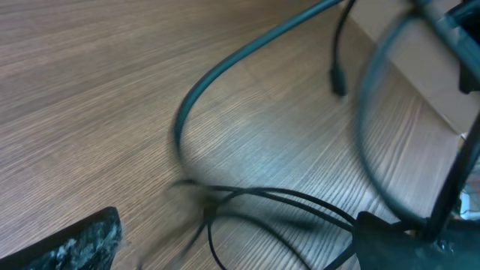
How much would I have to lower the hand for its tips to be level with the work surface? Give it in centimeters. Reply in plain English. The tool tip's height over the work surface is 20.5 centimeters.
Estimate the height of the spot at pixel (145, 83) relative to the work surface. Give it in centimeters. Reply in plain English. Measured up from the work surface, the spot at pixel (145, 83) is at 0.0 centimeters.
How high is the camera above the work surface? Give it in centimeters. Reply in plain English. The camera is 29.7 centimeters above the work surface.
